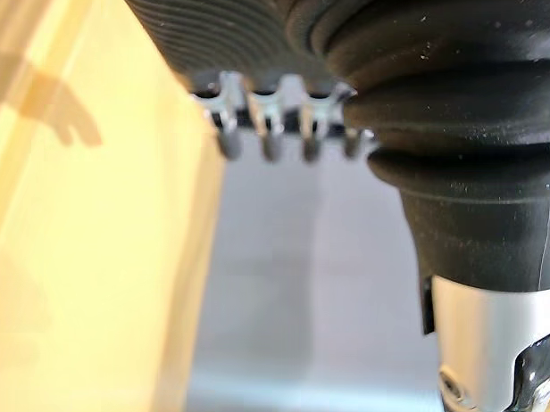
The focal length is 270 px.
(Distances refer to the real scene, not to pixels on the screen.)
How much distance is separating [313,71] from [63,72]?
0.160m

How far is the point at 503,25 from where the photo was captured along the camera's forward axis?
0.042 meters

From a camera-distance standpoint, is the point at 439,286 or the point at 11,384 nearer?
the point at 439,286

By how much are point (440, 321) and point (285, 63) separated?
85 mm

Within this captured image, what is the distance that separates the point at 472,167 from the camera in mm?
52

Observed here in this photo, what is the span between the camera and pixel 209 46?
8.2cm

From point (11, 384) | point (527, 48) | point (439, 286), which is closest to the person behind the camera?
point (527, 48)

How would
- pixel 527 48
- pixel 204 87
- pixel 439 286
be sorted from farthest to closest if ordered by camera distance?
pixel 204 87, pixel 439 286, pixel 527 48

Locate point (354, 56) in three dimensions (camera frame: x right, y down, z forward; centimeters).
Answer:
(1.8, -3.4, 6.1)

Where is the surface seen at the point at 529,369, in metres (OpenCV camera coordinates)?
(0.057, 0.036, 0.057)

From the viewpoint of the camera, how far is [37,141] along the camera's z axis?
0.149m

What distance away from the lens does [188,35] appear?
0.078 m

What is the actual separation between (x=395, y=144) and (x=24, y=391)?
0.222 metres

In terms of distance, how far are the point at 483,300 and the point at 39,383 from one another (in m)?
0.230

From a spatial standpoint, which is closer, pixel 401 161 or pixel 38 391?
pixel 401 161

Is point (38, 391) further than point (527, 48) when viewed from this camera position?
Yes

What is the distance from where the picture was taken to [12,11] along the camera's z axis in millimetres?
153

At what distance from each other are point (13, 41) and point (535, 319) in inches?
9.62

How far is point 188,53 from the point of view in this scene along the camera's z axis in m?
0.085

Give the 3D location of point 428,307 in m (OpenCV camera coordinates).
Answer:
(0.040, 0.027, 0.070)

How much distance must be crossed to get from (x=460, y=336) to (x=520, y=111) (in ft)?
0.164

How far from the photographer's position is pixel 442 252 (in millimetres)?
61

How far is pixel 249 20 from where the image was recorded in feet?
0.234
